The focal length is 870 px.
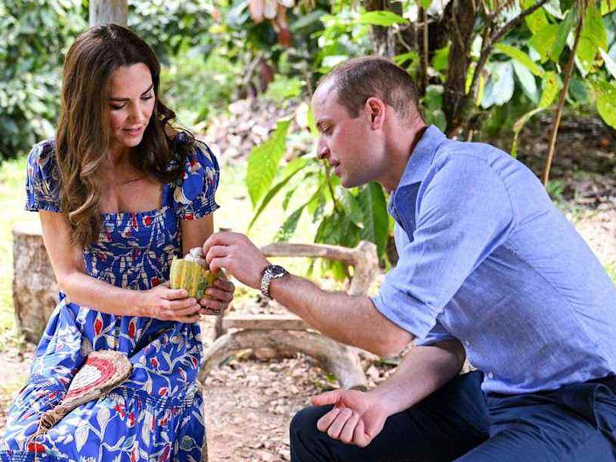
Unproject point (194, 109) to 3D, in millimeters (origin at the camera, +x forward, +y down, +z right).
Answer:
(10118, -1417, -1328)

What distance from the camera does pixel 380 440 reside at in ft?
7.69

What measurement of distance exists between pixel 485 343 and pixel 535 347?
0.43 ft

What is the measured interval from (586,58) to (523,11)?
0.33 m

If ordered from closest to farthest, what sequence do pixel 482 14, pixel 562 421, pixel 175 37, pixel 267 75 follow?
1. pixel 562 421
2. pixel 482 14
3. pixel 267 75
4. pixel 175 37

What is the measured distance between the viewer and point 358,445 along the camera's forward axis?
2.20 meters

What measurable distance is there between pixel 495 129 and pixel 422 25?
3.06 m

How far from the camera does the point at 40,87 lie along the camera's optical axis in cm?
880

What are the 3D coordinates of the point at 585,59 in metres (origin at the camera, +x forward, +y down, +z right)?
(3.65, -0.72, 1.16)

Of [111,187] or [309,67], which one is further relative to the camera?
[309,67]

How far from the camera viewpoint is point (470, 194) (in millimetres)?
1962

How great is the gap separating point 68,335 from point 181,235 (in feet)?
1.56

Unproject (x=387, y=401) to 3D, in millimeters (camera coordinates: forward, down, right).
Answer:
(2223, 435, 203)

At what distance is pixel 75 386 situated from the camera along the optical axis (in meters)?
2.53

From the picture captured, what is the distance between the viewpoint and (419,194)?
2099 mm

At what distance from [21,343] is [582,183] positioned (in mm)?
4320

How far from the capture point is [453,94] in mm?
4278

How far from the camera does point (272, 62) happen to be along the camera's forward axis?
335 inches

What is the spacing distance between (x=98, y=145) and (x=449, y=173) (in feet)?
3.66

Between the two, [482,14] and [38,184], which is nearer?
[38,184]

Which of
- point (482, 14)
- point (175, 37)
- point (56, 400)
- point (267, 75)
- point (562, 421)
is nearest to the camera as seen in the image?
point (562, 421)

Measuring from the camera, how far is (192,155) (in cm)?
276

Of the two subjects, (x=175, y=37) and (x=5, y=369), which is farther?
(x=175, y=37)
